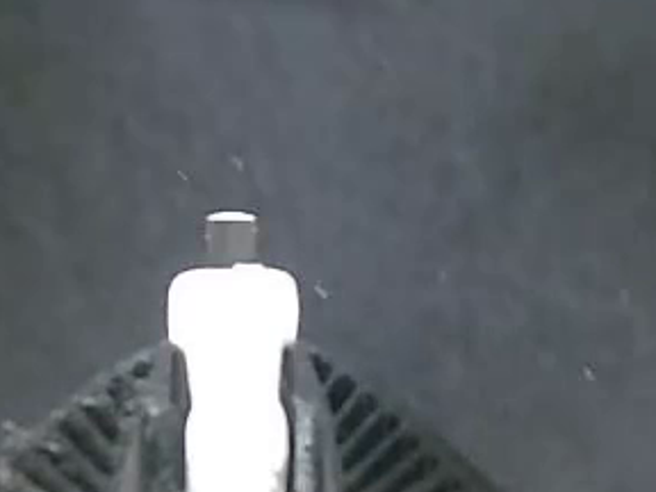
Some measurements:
the spot at x=333, y=265 depth: 0.215 meters.
measured depth of the spot at x=126, y=35: 0.193 meters.
the spot at x=331, y=87 z-depth: 0.197 meters.
the spot at x=279, y=169 camera distance: 0.205 meters.
the spot at x=333, y=265 / the spot at x=383, y=326 distance: 0.018 meters.
